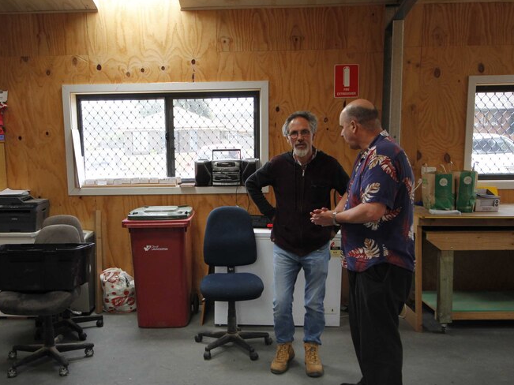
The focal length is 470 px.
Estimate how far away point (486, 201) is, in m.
3.590
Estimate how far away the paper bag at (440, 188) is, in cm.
352.3
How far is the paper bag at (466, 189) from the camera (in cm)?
353.9
